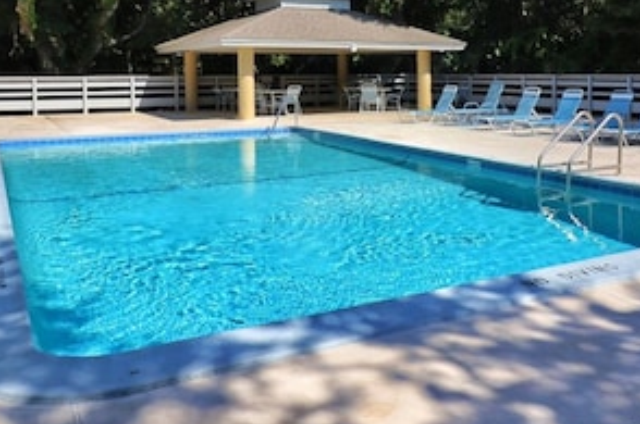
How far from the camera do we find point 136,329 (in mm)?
5432

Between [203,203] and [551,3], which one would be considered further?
[551,3]

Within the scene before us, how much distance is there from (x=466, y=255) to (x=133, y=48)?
24.0 m

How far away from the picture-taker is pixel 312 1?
73.0 ft

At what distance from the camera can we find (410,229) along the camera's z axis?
7788mm

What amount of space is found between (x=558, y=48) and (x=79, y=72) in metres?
16.3

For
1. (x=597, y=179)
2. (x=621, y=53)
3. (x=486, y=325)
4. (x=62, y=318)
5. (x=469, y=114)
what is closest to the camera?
(x=486, y=325)

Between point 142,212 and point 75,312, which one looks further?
point 142,212

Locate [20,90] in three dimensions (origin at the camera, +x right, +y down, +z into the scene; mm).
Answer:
(-8598, -3629, 22354)

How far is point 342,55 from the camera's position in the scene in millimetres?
23183

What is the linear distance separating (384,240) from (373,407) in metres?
4.39

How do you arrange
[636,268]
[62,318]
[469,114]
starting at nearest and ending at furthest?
[636,268]
[62,318]
[469,114]

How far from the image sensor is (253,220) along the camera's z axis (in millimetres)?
8343

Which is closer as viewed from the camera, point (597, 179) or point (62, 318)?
point (62, 318)

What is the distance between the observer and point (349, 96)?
22344 millimetres

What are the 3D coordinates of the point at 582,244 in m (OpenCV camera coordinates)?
(2.51, 0.31, 6.89)

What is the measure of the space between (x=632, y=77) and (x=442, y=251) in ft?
35.7

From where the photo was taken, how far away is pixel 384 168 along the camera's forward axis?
1161cm

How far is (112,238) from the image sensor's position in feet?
25.9

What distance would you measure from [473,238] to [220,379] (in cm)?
442

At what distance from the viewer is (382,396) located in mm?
3143

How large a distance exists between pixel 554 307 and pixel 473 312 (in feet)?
1.56

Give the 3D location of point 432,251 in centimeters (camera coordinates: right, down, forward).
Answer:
(107, 36, 697)
